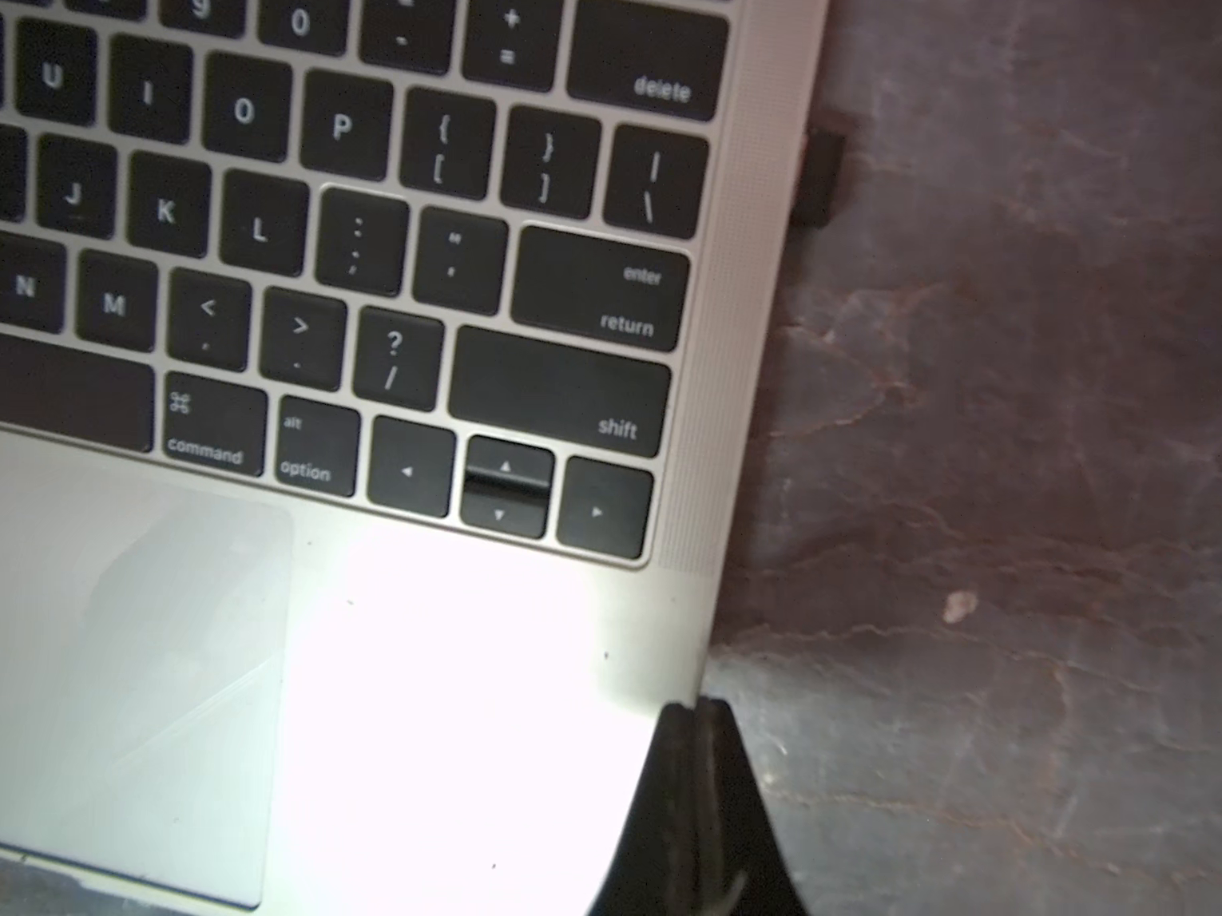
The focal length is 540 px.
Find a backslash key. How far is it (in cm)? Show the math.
Pixel: (653, 187)
Edge pixels: (609, 174), (702, 190)
Size in the image = √((702 − 609)² + (190 − 174)²) = 94 px
Real size ≈ 1.6 cm
Depth = focal length × real size ÷ size in the image = 540 × 1.6 ÷ 94 = 9.2 cm
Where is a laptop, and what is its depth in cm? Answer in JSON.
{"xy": [430, 662], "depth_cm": 10.4}
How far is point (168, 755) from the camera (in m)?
0.11
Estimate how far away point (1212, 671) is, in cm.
10.6
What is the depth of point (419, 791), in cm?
10.9
